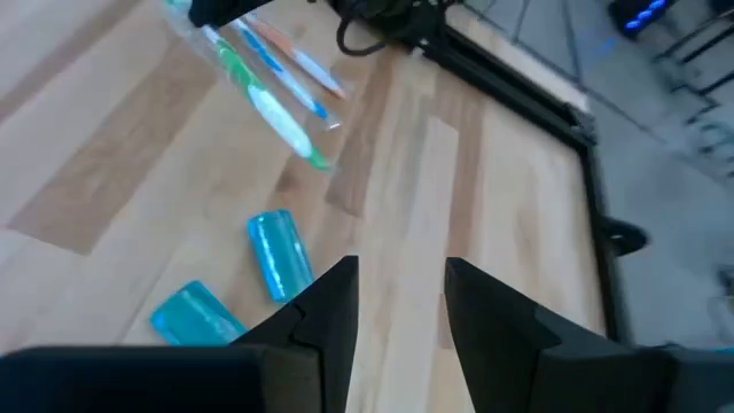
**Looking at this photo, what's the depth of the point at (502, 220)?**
The camera is 16.9 inches from the point at (502, 220).

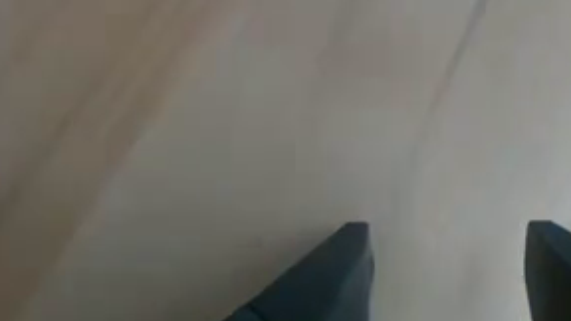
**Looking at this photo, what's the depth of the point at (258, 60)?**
The camera is 4.2 inches from the point at (258, 60).

